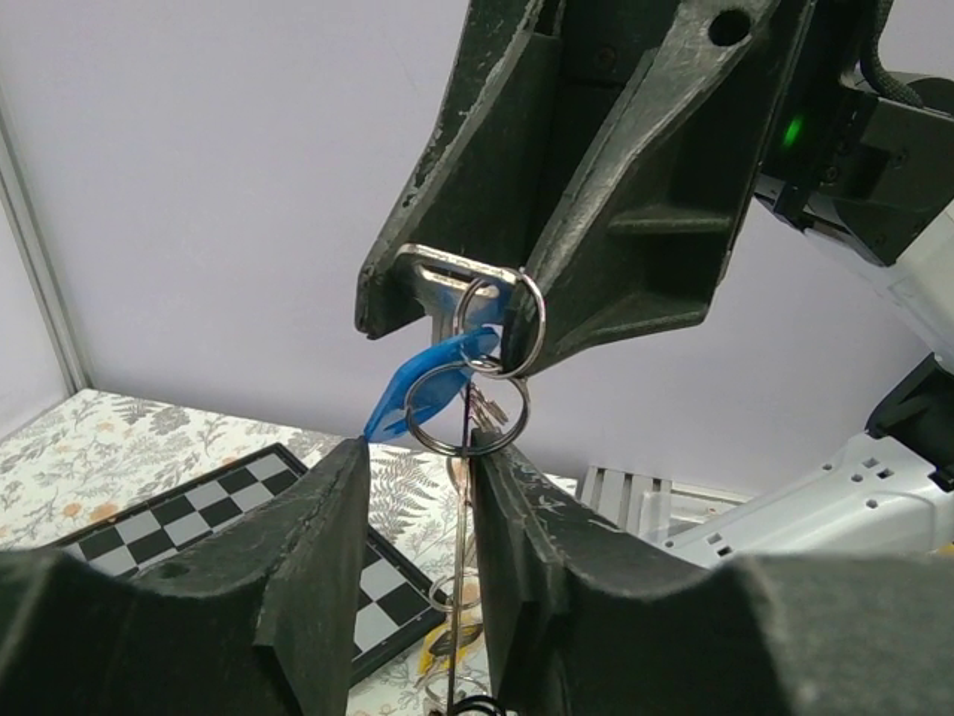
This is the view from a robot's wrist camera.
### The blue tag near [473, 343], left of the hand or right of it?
right

